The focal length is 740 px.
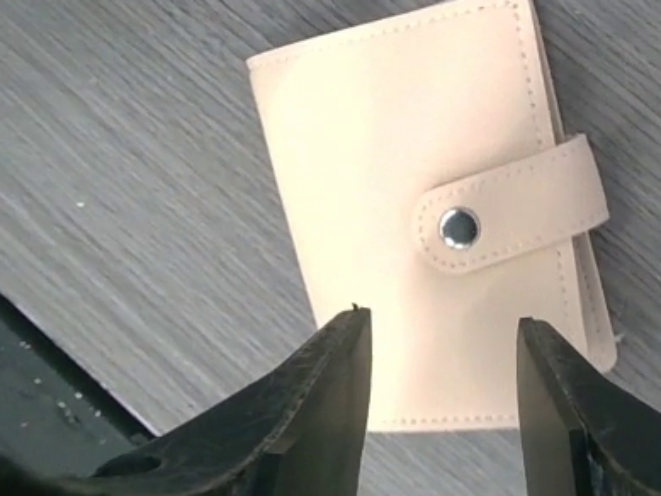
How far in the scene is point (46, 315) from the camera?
263mm

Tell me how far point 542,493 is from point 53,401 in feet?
0.69

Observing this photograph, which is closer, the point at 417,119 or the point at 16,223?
the point at 417,119

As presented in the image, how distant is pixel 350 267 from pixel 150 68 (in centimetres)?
8.9

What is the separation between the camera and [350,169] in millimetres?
186

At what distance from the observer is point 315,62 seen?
0.18 metres

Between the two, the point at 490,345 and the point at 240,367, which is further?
the point at 240,367

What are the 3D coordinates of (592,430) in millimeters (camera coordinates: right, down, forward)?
(31, 21, 82)

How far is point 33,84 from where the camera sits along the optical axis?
245 millimetres

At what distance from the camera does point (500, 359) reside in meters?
0.18

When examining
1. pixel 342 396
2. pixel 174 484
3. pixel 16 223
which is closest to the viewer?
pixel 174 484

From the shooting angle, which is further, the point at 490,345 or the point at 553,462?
the point at 490,345

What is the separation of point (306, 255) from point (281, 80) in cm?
4.5

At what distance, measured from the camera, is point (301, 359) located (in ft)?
0.39

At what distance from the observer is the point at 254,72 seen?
19.5 centimetres

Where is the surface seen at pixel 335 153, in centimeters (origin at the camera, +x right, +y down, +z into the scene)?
(0.2, -2.4, 18.7)

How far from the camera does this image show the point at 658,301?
0.589ft

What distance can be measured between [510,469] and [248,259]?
99 mm

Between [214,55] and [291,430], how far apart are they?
0.15 meters

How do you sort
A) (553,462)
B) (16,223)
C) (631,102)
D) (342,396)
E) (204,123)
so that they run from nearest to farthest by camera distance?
1. (553,462)
2. (342,396)
3. (631,102)
4. (204,123)
5. (16,223)

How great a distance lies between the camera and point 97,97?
23.6cm

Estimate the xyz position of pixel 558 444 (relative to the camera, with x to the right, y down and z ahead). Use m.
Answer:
(0.027, 0.024, 0.085)

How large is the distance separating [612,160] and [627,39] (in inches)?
1.17
